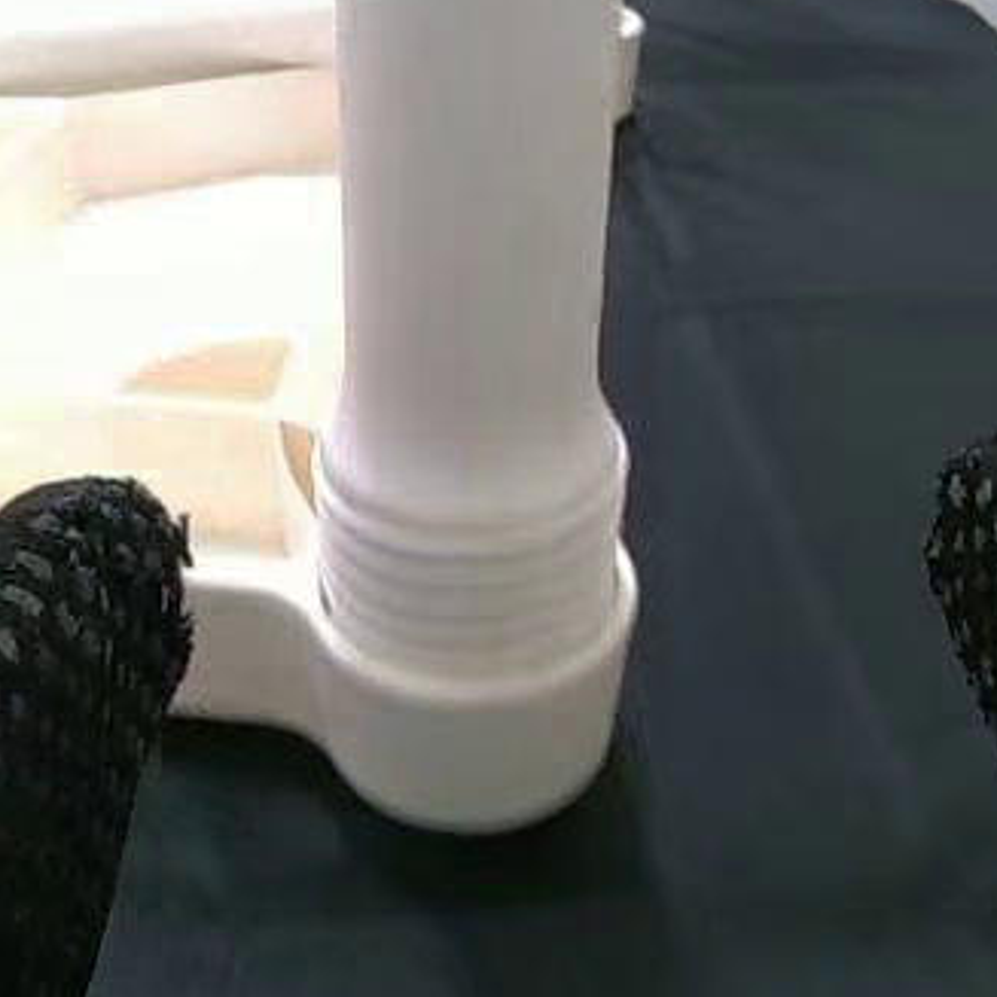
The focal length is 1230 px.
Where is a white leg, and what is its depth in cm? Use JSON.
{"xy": [471, 461], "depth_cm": 16.3}
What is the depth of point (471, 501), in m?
0.17
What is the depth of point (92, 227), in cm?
35.4
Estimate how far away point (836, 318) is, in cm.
33.1
